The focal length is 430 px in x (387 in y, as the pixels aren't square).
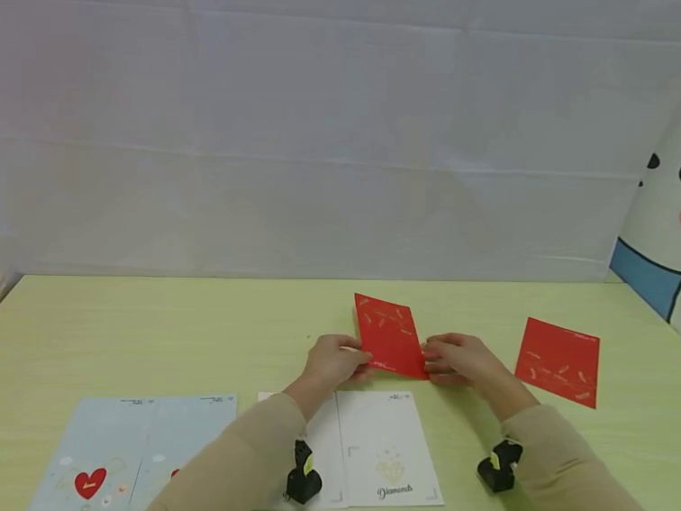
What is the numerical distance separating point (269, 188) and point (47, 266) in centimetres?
37.1

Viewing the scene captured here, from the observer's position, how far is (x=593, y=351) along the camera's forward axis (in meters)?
0.619

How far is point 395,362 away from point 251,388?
183mm

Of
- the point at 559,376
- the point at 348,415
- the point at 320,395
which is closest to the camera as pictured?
the point at 320,395

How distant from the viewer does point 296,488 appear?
39.6 cm

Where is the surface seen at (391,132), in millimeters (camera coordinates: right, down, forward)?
(67, -181, 578)

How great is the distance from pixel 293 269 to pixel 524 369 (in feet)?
1.124

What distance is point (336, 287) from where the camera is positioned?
65.4cm

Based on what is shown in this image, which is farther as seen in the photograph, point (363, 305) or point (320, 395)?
point (363, 305)

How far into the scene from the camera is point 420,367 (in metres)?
0.564

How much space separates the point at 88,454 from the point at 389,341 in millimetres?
375

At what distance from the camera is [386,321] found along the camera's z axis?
0.607 meters

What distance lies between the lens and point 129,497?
401 millimetres

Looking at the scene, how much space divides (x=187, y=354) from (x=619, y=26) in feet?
2.339

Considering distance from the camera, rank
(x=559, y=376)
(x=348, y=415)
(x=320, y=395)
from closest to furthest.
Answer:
(x=320, y=395), (x=348, y=415), (x=559, y=376)

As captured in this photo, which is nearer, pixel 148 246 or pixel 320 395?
pixel 320 395

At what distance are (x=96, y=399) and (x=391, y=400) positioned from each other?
0.350m

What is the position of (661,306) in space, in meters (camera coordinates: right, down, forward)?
(0.475, 0.084, 0.693)

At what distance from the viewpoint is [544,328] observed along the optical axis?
0.645 m

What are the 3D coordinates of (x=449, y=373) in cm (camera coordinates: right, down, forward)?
(13.7, 16.5, 56.2)

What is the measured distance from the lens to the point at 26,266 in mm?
619

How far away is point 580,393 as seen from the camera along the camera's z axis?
562mm

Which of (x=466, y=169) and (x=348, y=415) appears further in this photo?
(x=466, y=169)
